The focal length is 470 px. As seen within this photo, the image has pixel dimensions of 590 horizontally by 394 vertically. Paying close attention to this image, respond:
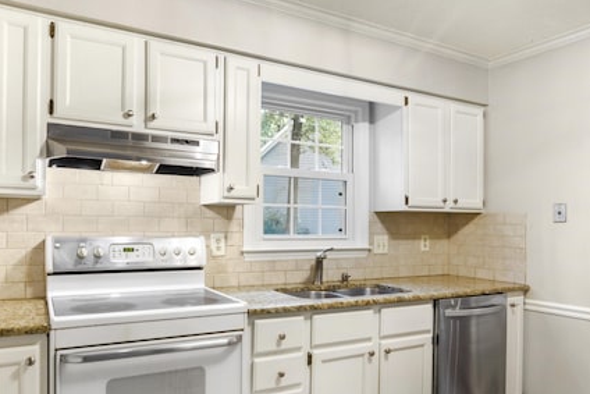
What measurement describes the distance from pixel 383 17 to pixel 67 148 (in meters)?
1.86

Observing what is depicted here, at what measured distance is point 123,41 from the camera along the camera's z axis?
7.19ft

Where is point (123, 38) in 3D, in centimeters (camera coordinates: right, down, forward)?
(-79, -72, 219)

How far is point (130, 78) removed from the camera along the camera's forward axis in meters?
2.18

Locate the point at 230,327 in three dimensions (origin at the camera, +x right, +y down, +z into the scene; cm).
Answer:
(-28, 56, 198)

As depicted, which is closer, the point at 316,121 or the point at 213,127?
the point at 213,127

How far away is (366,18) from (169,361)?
84.6 inches

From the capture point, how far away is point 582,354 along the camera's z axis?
2790 mm

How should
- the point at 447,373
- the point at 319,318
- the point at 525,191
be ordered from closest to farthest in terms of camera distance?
the point at 319,318 < the point at 447,373 < the point at 525,191

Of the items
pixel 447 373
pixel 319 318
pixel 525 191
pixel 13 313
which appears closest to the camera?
pixel 13 313

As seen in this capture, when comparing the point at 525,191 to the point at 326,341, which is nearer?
the point at 326,341

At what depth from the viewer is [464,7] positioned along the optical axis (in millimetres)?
2654

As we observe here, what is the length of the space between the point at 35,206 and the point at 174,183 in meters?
0.68

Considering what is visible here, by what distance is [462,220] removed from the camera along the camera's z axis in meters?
3.58

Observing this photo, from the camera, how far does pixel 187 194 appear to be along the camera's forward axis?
8.45 ft

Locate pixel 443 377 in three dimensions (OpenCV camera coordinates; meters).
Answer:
(0.85, 1.04, 2.65)

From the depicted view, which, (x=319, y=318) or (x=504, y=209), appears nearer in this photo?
(x=319, y=318)

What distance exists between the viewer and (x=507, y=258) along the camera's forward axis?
3.25 m

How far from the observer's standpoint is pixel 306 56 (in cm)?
270

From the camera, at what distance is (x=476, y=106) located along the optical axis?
3435 millimetres

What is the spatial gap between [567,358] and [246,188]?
2220mm

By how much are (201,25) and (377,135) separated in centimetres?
145

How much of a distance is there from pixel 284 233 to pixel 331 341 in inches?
35.5
